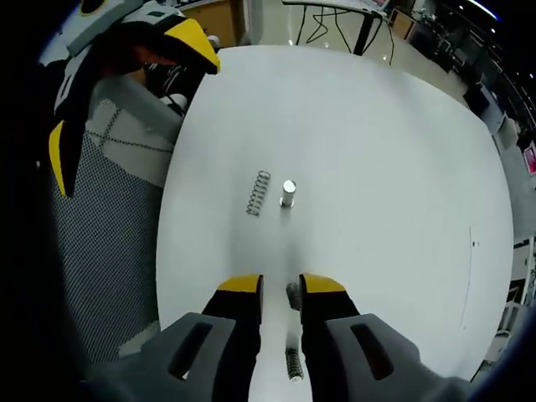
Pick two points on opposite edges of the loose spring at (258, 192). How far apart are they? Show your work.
Actual span ≈ 5.6 cm
Edge pixels: (251, 214), (266, 171)
Span in the image = sqrt((266 - 251)^2 + (214 - 171)^2) = 46 px
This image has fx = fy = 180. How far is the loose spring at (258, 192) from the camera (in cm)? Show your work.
Distance from the camera = focal length * actual span / span in the image = 180 * 5.6 / 46 = 21.9 cm
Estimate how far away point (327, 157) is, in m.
0.228
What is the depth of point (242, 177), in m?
0.221
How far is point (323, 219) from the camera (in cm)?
20.5
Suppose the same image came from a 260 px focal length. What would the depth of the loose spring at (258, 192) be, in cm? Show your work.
Distance from the camera = focal length * actual span / span in the image = 260 * 5.6 / 46 = 31.7 cm
